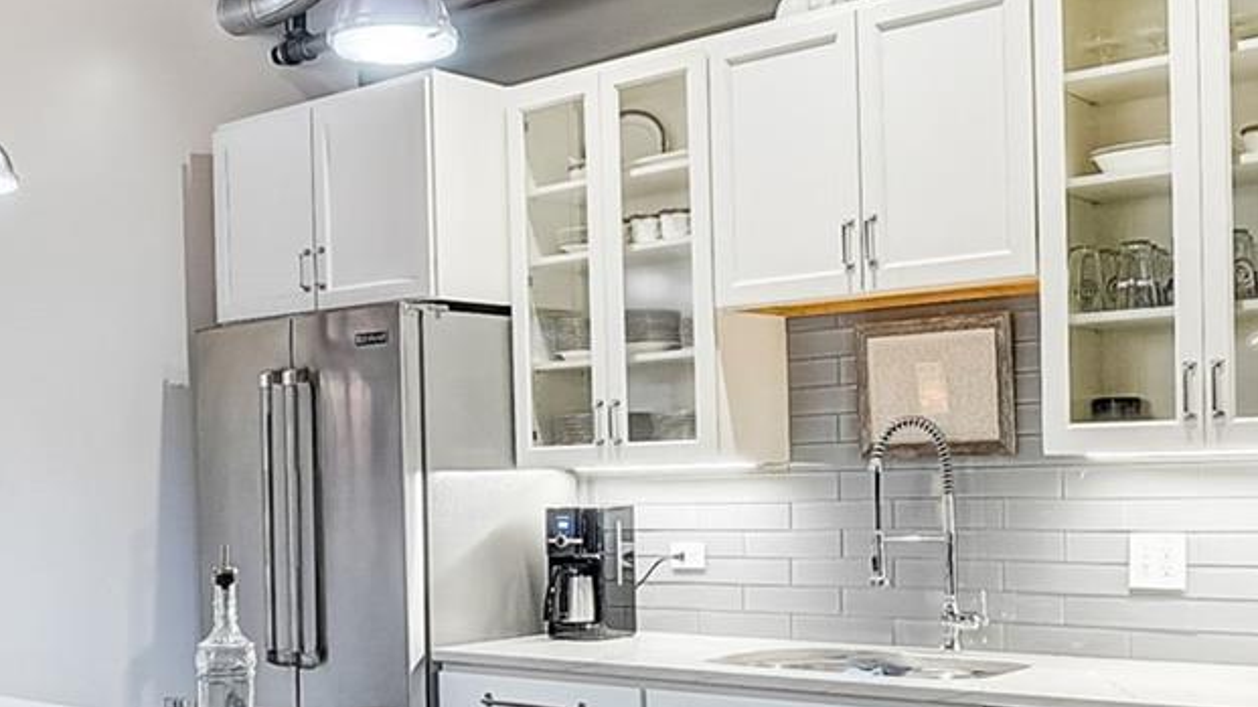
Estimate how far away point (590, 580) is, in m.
4.69
